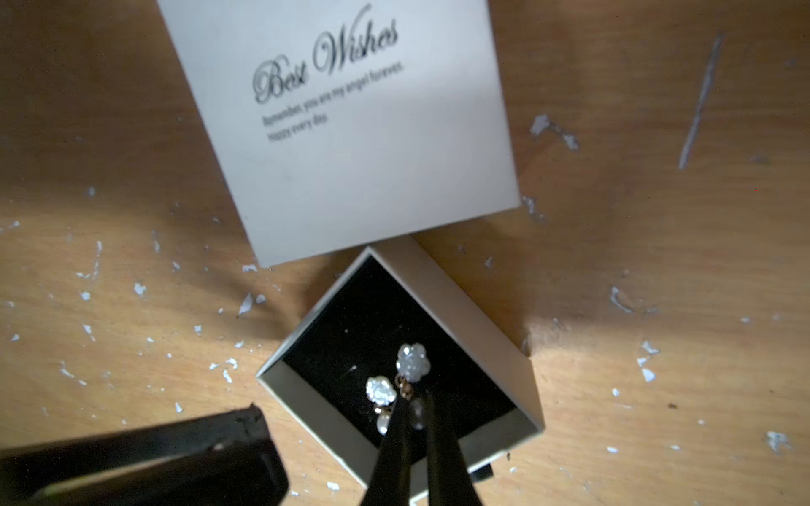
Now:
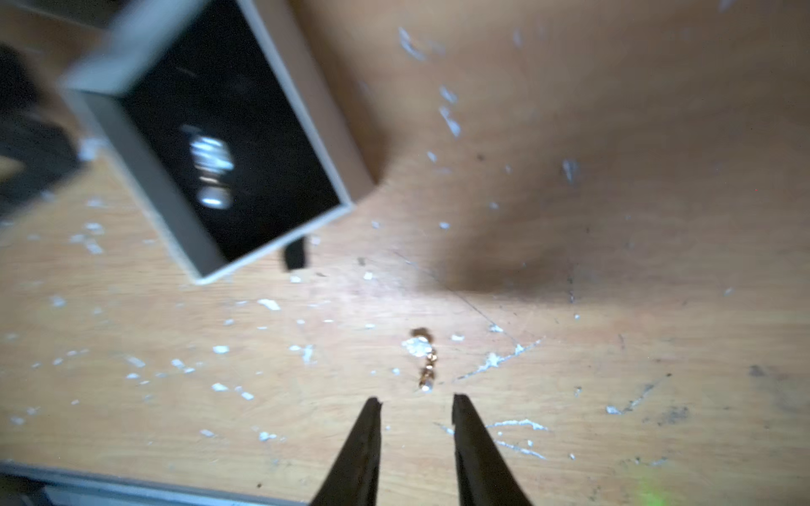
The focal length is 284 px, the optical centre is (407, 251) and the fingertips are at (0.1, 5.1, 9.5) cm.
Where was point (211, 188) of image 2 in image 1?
[386, 417]
